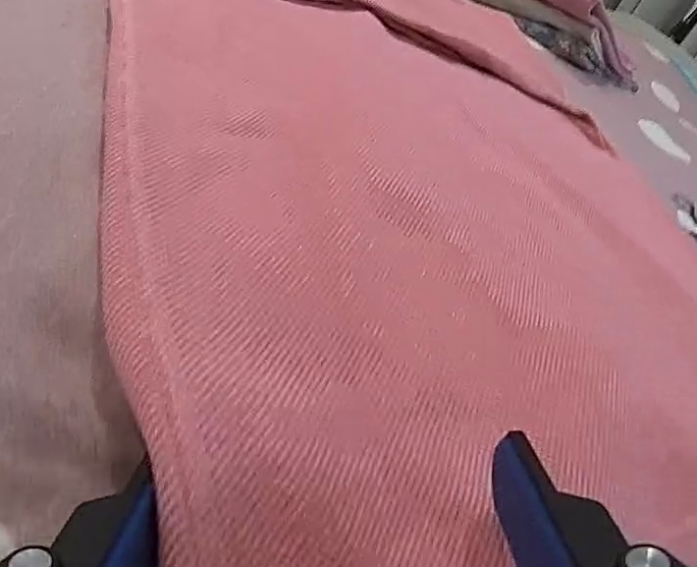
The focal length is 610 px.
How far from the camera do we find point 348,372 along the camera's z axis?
13.8cm

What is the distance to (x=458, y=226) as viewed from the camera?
21.0 cm

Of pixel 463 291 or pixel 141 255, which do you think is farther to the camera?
pixel 463 291

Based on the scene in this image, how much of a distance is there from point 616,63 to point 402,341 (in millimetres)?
650

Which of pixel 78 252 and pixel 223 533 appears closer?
pixel 223 533

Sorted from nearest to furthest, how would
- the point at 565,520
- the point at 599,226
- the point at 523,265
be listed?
the point at 565,520
the point at 523,265
the point at 599,226

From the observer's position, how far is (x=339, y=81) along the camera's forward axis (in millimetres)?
260

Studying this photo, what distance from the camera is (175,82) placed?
19.7 cm

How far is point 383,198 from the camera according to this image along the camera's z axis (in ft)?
0.659

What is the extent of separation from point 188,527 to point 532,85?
404 mm

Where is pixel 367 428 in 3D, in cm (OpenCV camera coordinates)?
(0.4, 3.1, 12.8)

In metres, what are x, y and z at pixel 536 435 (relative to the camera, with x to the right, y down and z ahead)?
(0.049, 0.039, 0.148)

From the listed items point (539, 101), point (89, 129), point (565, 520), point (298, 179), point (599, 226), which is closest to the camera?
point (565, 520)

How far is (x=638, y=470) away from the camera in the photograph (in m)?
0.160

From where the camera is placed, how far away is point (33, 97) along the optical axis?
0.543ft

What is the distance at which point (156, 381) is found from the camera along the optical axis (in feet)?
0.367

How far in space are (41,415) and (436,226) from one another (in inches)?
5.52

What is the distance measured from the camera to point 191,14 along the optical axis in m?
0.247

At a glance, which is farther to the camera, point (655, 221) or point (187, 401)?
point (655, 221)

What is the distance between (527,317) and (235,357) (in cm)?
10.1

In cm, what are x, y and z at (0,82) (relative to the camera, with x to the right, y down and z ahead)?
(-11.2, -6.5, 16.5)

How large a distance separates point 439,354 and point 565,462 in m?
0.045

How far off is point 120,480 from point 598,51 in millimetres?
679
